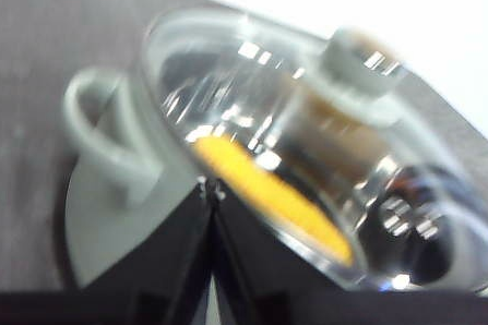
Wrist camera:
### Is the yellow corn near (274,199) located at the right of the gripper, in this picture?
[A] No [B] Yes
[B] Yes

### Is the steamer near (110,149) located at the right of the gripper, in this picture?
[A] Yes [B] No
[B] No

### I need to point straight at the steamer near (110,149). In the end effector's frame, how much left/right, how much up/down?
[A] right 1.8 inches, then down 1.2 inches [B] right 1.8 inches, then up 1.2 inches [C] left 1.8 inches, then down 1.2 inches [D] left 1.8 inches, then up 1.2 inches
[C] left 1.8 inches, then down 1.2 inches

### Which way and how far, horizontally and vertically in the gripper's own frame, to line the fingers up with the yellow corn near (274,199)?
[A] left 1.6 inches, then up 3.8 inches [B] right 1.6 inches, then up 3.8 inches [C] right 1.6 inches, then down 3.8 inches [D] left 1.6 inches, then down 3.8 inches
[C] right 1.6 inches, then down 3.8 inches

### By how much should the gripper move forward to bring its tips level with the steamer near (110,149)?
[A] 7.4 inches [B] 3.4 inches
[B] 3.4 inches

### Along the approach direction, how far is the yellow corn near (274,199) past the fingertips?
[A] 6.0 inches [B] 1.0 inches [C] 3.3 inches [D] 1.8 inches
[A] 6.0 inches

